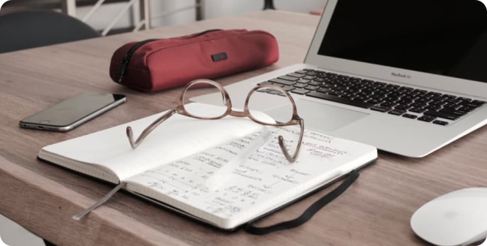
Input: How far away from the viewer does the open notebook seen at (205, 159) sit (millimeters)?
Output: 833 millimeters
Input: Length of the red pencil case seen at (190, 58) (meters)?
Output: 0.215 meters
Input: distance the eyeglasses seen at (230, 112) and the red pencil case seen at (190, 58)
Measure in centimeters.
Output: 23.3 centimeters
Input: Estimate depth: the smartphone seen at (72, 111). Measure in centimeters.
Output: 101.2 centimeters
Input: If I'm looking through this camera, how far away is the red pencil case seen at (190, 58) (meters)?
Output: 1.135 meters
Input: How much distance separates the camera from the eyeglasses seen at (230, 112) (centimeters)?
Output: 92.0 centimeters
